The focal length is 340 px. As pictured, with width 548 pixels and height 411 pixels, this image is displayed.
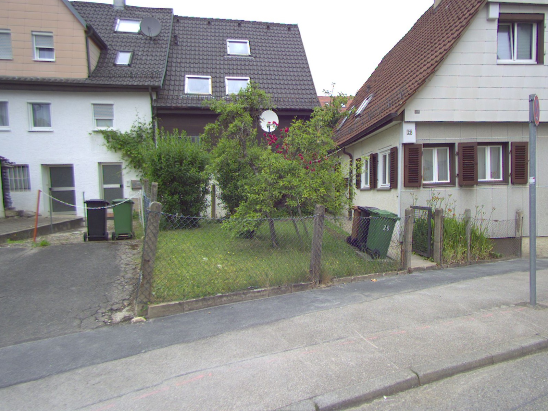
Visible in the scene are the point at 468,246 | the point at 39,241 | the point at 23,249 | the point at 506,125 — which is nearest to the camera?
the point at 23,249

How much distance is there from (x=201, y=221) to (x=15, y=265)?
6.23 meters

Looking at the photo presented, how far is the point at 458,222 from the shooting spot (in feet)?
24.6

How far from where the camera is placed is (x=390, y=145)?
28.8 feet

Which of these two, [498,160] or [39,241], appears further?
[498,160]

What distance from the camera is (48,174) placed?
1426cm

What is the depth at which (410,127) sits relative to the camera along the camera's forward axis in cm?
834

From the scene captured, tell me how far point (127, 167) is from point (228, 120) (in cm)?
920

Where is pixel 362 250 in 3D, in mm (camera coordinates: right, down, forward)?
(1725, 847, 6494)

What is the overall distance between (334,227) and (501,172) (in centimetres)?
467

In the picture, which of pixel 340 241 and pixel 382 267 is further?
pixel 340 241

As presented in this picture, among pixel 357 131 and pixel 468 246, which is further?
pixel 357 131

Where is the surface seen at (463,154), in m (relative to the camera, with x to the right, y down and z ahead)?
(4.80, -1.25, 8.35)

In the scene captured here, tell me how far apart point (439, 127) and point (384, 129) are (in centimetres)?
147

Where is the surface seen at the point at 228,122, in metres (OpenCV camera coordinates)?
(-0.88, -1.55, 6.63)

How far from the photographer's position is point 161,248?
253 inches

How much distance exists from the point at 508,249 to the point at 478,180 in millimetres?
1933

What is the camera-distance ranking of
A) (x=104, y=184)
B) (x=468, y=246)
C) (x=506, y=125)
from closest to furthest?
(x=468, y=246), (x=506, y=125), (x=104, y=184)

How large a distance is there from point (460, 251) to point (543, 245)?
3226 mm

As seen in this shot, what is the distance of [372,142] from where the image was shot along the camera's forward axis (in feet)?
34.0

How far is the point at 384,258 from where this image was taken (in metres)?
6.45

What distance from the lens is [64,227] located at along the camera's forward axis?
33.4 feet

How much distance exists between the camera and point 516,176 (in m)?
8.61
